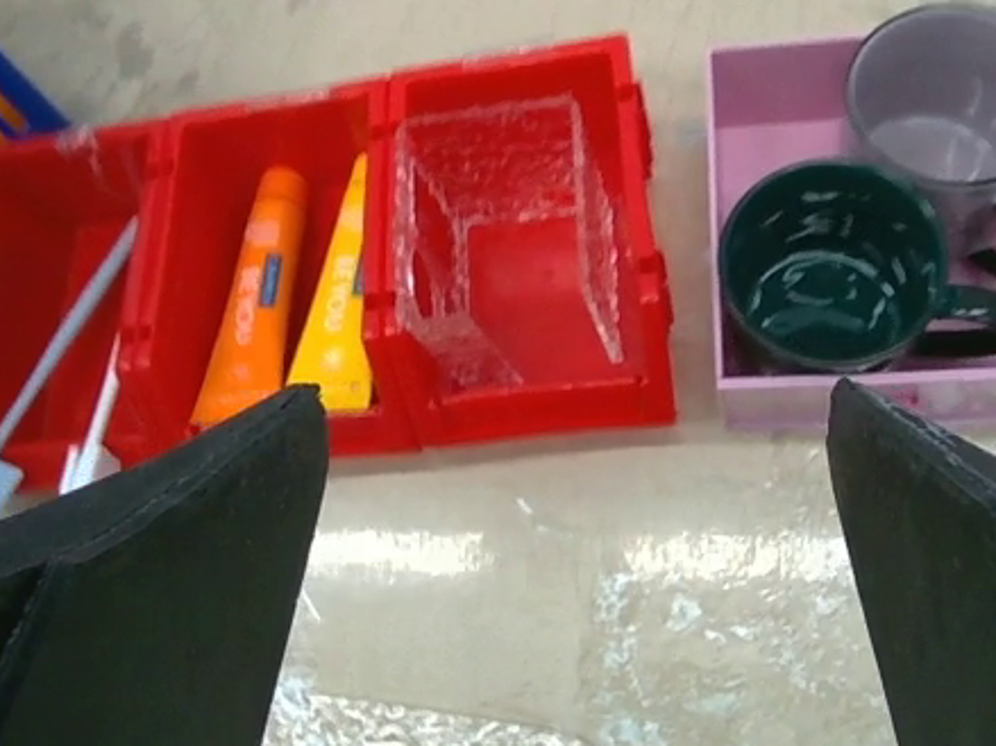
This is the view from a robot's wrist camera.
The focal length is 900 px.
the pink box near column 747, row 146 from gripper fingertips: 34.6 cm.
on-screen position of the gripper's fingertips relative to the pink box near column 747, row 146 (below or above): Below.
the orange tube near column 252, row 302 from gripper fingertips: 33.8 cm.
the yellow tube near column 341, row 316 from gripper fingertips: 30.6 cm.
